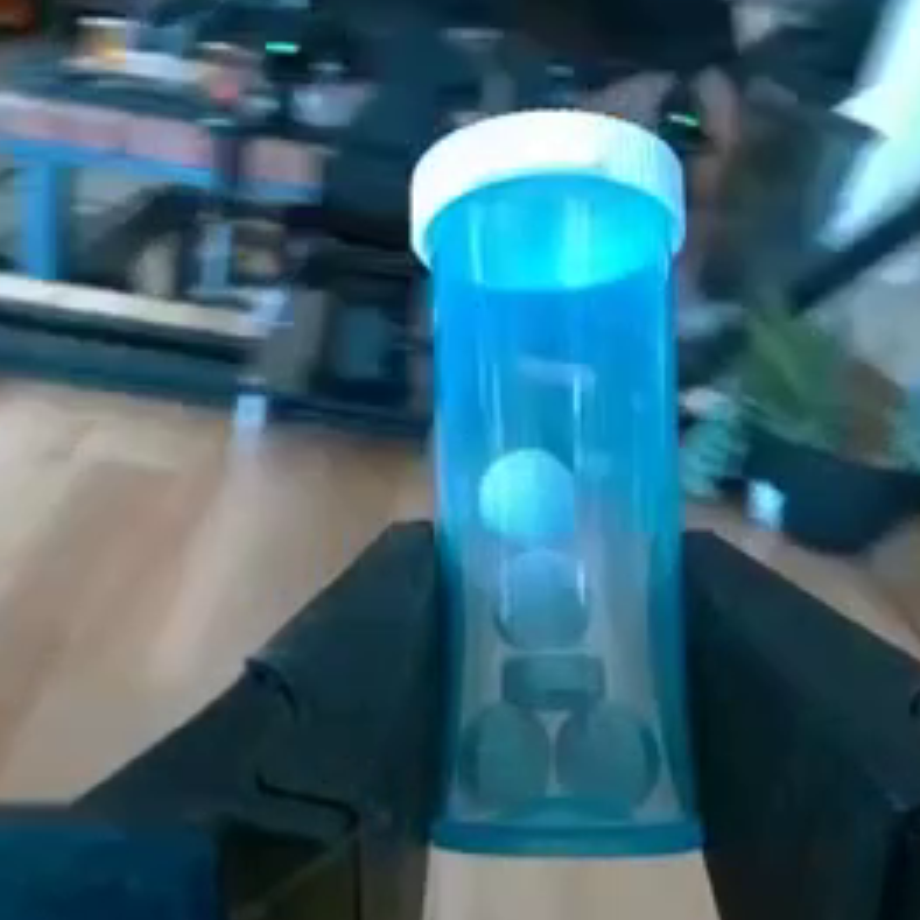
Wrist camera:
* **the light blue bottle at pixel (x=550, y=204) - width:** 0.8 inches
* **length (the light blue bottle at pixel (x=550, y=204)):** 2.4 inches
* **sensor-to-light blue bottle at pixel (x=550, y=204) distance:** 3.9 inches
